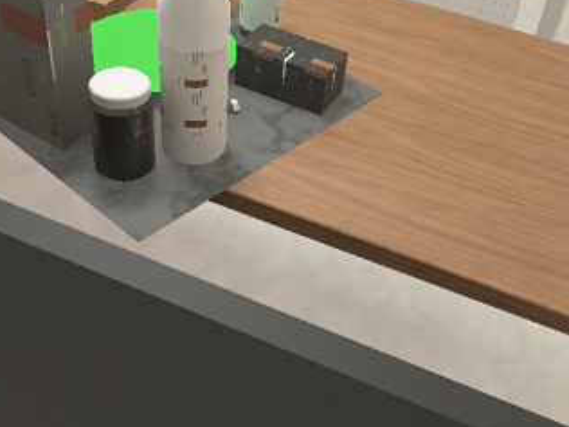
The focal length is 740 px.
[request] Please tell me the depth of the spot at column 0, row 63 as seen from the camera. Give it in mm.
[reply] 847 mm.
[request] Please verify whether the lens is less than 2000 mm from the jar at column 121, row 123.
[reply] Yes.
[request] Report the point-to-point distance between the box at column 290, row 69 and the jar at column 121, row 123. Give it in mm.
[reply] 259 mm.
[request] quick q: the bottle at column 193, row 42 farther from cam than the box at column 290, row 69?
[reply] No.
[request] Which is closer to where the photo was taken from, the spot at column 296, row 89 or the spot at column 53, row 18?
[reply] The spot at column 53, row 18.
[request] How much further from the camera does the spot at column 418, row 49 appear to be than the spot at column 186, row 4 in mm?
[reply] 380 mm.
